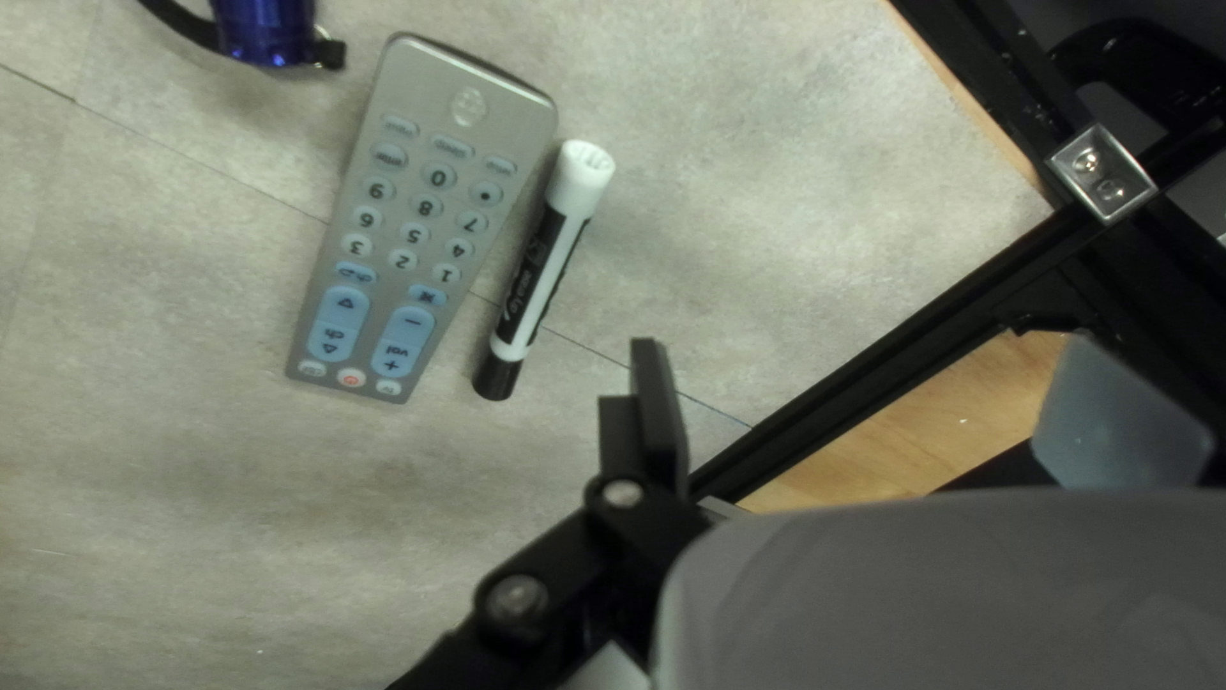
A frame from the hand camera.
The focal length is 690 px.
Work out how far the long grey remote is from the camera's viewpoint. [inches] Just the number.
7.4
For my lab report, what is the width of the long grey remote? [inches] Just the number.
1.9
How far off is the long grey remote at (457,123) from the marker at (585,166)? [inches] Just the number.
1.7
